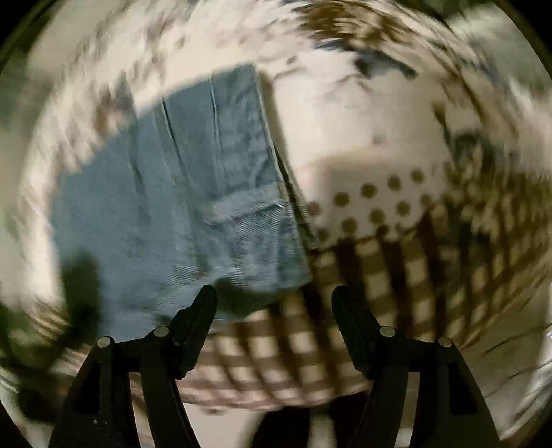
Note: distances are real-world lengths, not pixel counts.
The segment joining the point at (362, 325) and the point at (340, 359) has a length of 45mm.
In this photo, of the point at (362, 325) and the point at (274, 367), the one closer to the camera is the point at (362, 325).
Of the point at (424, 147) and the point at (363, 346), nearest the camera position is the point at (363, 346).
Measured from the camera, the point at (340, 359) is 102mm away.
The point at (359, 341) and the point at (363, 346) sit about 3mm from each other.
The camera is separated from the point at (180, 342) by 67mm.
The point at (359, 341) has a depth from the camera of 69mm.
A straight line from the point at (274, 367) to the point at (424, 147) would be 152mm long.
